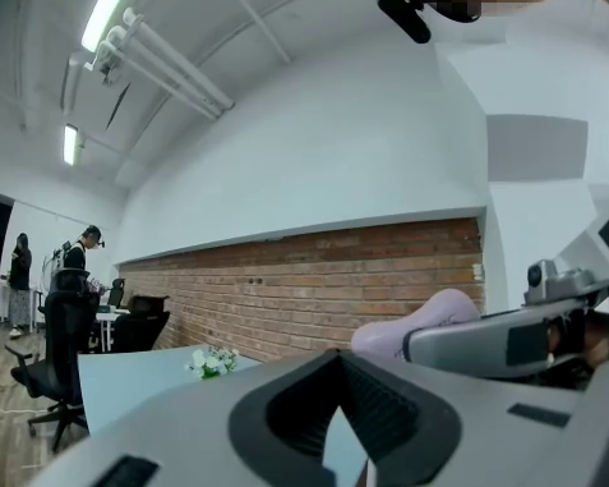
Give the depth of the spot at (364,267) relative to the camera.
0.782 m.
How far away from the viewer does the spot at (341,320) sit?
0.778 m.
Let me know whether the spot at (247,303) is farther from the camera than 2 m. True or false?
False.
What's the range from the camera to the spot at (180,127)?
2.183 m.
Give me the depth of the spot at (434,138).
0.615 m.
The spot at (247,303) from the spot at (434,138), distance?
1.247 m.
